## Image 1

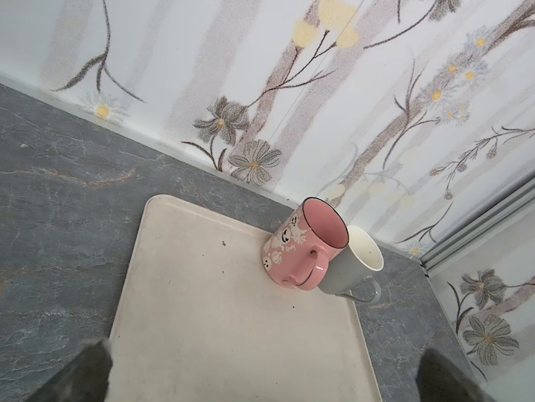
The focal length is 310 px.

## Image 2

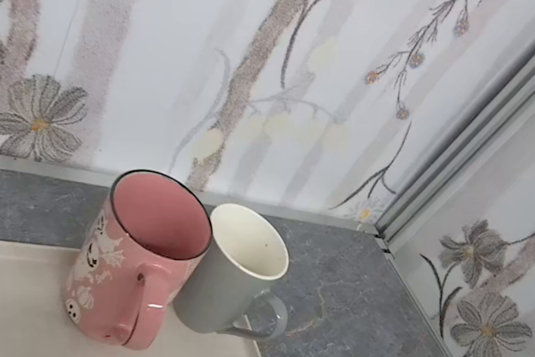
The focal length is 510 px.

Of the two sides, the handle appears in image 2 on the left.
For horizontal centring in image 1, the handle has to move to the left.
